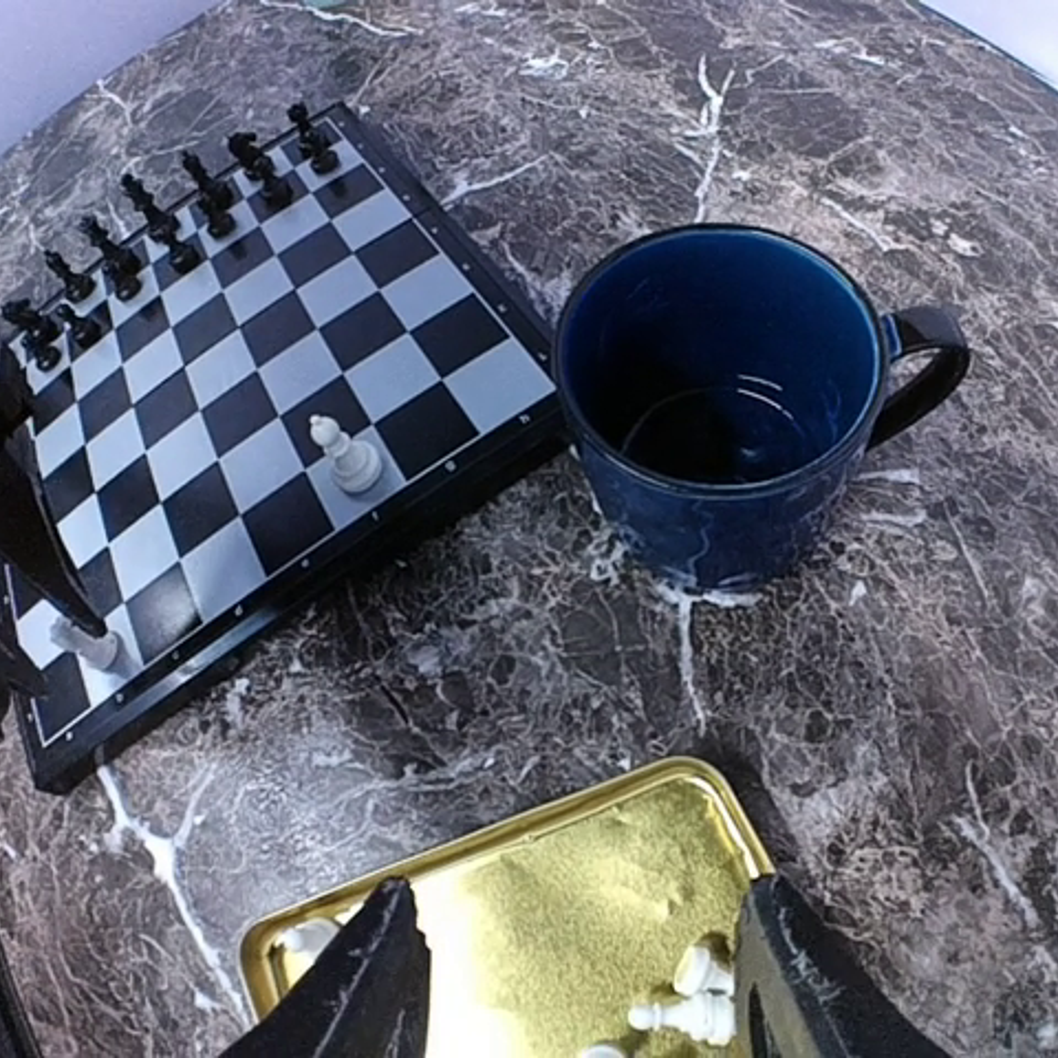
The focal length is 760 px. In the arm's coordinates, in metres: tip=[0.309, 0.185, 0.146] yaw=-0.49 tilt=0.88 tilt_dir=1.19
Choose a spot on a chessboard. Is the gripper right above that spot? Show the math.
Chessboard: at (347, 303)
Spot straight below the gripper: (639, 880)
Gap right in the picture ≈ -0.118 m
Gap up in the picture ≈ 0.227 m
Picture right, in the arm's axes = (cos(yaw), sin(yaw)) = (cos(-0.49), sin(-0.49)) = (0.882, -0.471)
Picture up, in the arm's axes = (-sin(yaw), cos(yaw)) = (0.471, 0.882)
Move = gap right × picture right + gap up × picture up = -0.118 × (0.882, -0.471) + 0.227 × (0.471, 0.882) = (0.003, 0.256) m
New position = tip + move = (0.309, 0.185) + (0.003, 0.256) = (0.312, 0.441) m
Length of the move = √(0.003² + 0.256²) = 0.256 m
Lined up (within 0.02 m)? 0.256 ≥ 0.02, so no
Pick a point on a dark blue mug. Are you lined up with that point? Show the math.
Dark blue mug: at (724, 358)
Spot straight below the gripper: (639, 880)
Gap right in the picture ≈ 0.036 m
Gap up in the picture ≈ 0.166 m
Picture right, in the arm's axes = (cos(yaw), sin(yaw)) = (cos(-0.49), sin(-0.49)) = (0.882, -0.471)
Picture up, in the arm's axes = (-sin(yaw), cos(yaw)) = (0.471, 0.882)
Move = gap right × picture right + gap up × picture up = 0.036 × (0.882, -0.471) + 0.166 × (0.471, 0.882) = (0.110, 0.129) m
New position = tip + move = (0.309, 0.185) + (0.110, 0.129) = (0.419, 0.314) m
Length of the move = √(0.110² + 0.129²) = 0.170 m
Lined up (within 0.02 m)? 0.170 ≥ 0.02, so no
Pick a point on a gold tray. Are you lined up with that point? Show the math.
Gold tray: at (563, 913)
Spot straight below the gripper: (639, 880)
Gap right in the picture ≈ -0.023 m
Gap up in the picture ≈ -0.011 m
Picture right, in the arm's axes = (cos(yaw), sin(yaw)) = (cos(-0.49), sin(-0.49)) = (0.882, -0.471)
Picture up, in the arm's axes = (-sin(yaw), cos(yaw)) = (0.471, 0.882)
Move = gap right × picture right + gap up × picture up = -0.023 × (0.882, -0.471) + (-0.011) × (0.471, 0.882) = (-0.025, 0.001) m
New position = tip + move = (0.309, 0.185) + (-0.025, 0.001) = (0.284, 0.186) m
Length of the move = √((-0.025)² + 0.001²) = 0.025 m
Lined up (within 0.02 m)? 0.025 ≥ 0.02, so no
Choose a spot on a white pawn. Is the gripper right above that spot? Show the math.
White pawn: at (358, 463)
Spot straight below the gripper: (639, 880)
Gap right in the picture ≈ -0.095 m
Gap up in the picture ≈ 0.140 m
Picture right, in the arm's axes = (cos(yaw), sin(yaw)) = (cos(-0.49), sin(-0.49)) = (0.882, -0.471)
Picture up, in the arm's axes = (-sin(yaw), cos(yaw)) = (0.471, 0.882)
Move = gap right × picture right + gap up × picture up = -0.095 × (0.882, -0.471) + 0.140 × (0.471, 0.882) = (-0.018, 0.168) m
New position = tip + move = (0.309, 0.185) + (-0.018, 0.168) = (0.291, 0.353) m
Length of the move = √((-0.018)² + 0.168²) = 0.169 m
Lined up (within 0.02 m)? 0.169 ≥ 0.02, so no
